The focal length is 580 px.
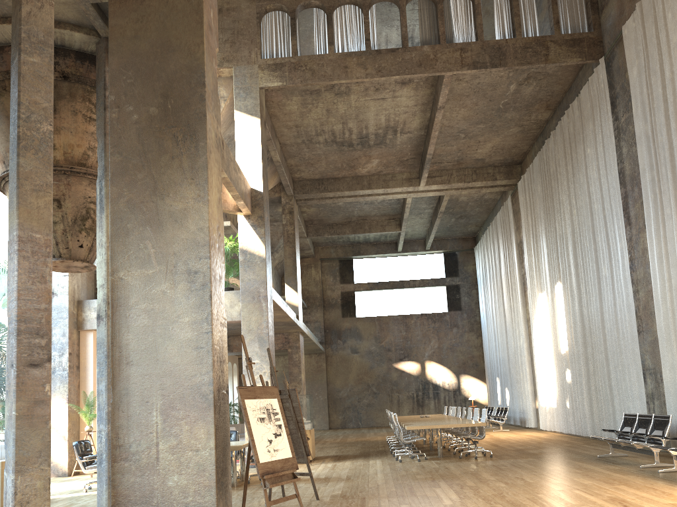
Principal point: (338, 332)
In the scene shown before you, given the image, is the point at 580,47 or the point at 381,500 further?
the point at 580,47

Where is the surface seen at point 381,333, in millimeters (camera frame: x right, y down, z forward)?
(2211, 90, 29668)

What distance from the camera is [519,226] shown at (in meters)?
21.3

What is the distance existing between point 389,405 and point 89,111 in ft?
74.8

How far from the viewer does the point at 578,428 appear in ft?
52.1

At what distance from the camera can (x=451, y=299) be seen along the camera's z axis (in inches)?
1168

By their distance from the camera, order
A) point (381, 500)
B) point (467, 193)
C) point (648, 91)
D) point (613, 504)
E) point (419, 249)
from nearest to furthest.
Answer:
1. point (613, 504)
2. point (381, 500)
3. point (648, 91)
4. point (467, 193)
5. point (419, 249)

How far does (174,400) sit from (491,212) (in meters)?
22.3

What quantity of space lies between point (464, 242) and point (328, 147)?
43.2ft

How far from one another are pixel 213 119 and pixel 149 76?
80 cm

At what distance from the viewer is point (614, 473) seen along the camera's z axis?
9.01m

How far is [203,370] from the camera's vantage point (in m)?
6.00

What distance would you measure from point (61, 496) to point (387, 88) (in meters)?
12.1

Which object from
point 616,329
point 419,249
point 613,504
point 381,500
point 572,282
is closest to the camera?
point 613,504

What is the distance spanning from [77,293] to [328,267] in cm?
1761

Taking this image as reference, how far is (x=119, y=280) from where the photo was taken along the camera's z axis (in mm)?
6168

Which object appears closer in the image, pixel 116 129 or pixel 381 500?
pixel 116 129

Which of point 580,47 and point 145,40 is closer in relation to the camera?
point 145,40

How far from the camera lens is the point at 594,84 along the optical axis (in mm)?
13594

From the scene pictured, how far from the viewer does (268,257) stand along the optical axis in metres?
13.6

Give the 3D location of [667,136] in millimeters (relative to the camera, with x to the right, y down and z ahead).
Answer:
(5907, -3506, 10434)

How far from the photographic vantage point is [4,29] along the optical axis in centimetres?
752

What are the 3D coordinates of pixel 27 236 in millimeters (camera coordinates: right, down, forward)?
(-2967, -916, 5541)
